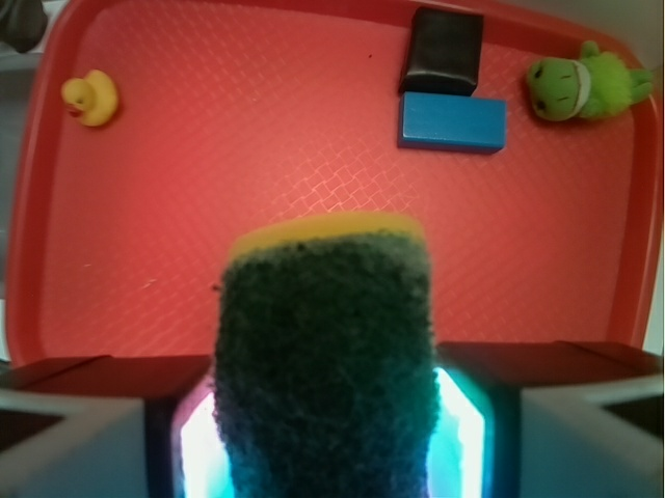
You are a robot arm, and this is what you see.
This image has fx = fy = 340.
pixel (567, 49) camera distance (centimeters) = 19.6
sensor-to-pixel (583, 17) distance (centimeters) = 18.5
pixel (114, 164) depth from viewpoint (centimeters) = 21.8
lens-to-pixel (608, 18) distance (centimeters) = 17.8
straight-line distance pixel (90, 48) to pixel (114, 164) (centimeters) = 8.5
pixel (461, 140) depth value (centimeters) = 19.5
